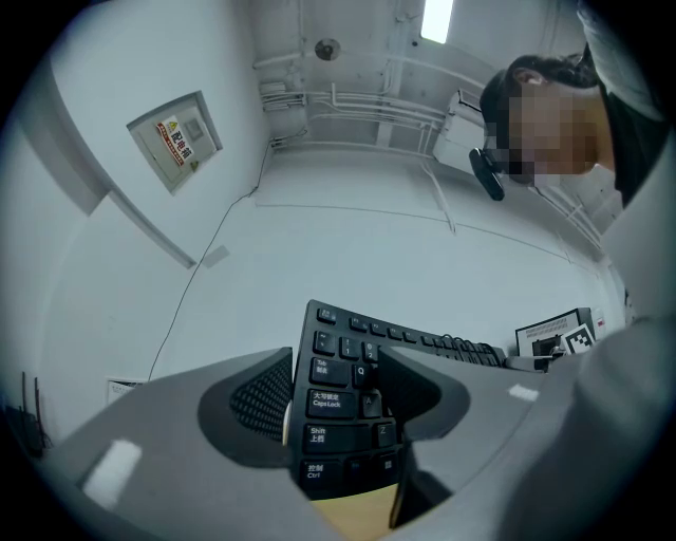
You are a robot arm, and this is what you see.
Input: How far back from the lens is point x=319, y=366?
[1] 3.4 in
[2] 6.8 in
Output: [1]
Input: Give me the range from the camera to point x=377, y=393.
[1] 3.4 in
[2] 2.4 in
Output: [1]
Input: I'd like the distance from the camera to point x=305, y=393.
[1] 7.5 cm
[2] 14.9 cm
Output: [1]
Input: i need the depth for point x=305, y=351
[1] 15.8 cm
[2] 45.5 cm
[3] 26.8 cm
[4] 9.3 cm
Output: [4]
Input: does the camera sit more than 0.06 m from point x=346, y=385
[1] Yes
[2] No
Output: [1]
